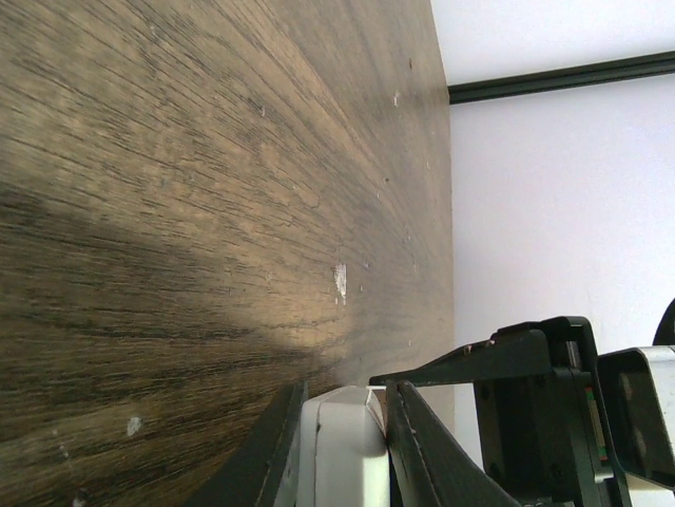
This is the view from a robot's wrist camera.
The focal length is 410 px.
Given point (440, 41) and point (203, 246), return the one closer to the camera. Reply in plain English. Pretty sure it's point (203, 246).
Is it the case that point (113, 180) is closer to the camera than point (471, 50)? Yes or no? Yes
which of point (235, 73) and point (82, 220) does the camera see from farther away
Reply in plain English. That would be point (235, 73).
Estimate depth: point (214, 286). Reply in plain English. Looks like 10.2 cm.
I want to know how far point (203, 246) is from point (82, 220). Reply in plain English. The distance is about 3.2 cm.
